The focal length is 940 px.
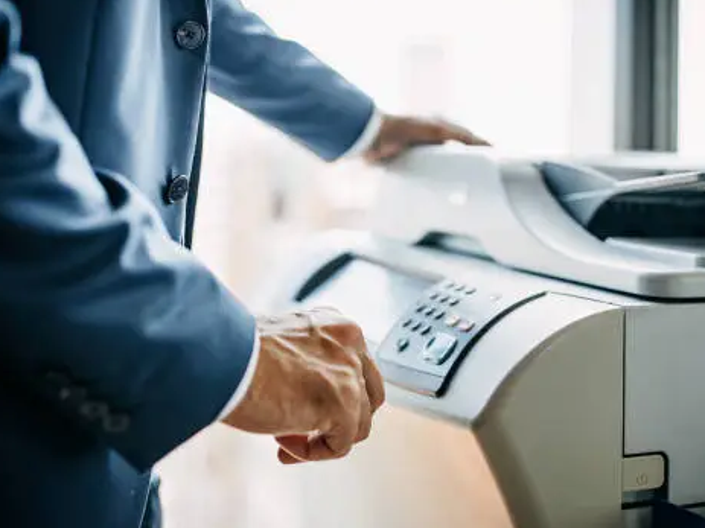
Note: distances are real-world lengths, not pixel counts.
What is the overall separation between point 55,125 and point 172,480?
139cm

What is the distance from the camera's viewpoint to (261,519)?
4.48 feet

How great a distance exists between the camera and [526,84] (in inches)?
71.5

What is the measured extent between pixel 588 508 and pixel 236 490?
1.23 m

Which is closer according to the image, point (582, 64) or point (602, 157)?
point (602, 157)

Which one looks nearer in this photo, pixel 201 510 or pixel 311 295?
pixel 311 295

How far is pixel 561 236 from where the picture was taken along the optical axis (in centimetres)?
84

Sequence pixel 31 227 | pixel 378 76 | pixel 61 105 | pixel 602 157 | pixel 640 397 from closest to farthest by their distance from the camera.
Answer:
1. pixel 31 227
2. pixel 61 105
3. pixel 640 397
4. pixel 602 157
5. pixel 378 76

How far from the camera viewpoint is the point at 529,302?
0.74 m

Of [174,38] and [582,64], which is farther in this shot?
[582,64]

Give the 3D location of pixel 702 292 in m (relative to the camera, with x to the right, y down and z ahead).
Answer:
(0.26, 0.02, 0.69)

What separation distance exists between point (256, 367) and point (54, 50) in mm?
220

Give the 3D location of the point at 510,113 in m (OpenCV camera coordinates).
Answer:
(0.31, -0.29, 1.82)

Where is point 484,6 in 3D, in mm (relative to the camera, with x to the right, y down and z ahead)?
(252, -490, 1781)

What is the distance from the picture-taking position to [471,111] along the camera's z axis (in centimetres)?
181

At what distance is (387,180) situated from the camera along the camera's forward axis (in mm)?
1097

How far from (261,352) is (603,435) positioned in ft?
0.89

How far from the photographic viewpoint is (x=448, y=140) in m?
1.12

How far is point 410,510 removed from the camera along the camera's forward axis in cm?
84

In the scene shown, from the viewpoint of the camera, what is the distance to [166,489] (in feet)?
5.83

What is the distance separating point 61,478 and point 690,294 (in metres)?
0.45

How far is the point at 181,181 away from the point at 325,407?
187mm

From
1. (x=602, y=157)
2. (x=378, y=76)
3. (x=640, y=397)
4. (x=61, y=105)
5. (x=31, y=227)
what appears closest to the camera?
(x=31, y=227)
